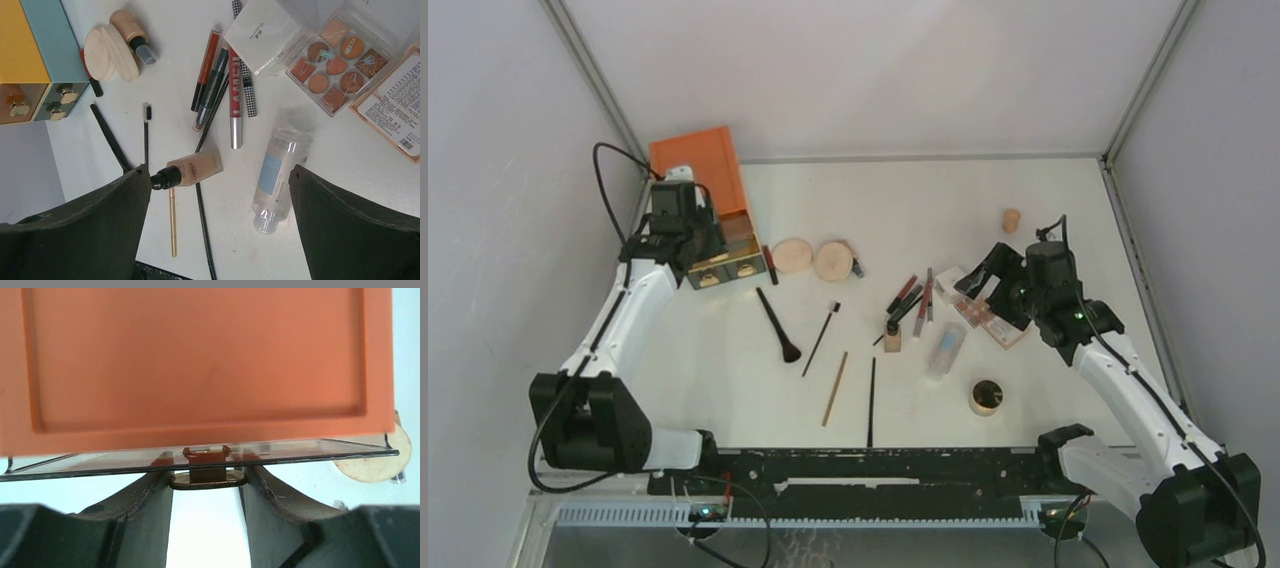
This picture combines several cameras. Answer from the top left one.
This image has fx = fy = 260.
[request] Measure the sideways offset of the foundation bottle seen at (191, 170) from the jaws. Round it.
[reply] left: 3 cm
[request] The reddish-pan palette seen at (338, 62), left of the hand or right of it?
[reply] right
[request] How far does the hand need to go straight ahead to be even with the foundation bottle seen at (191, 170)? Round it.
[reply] 8 cm
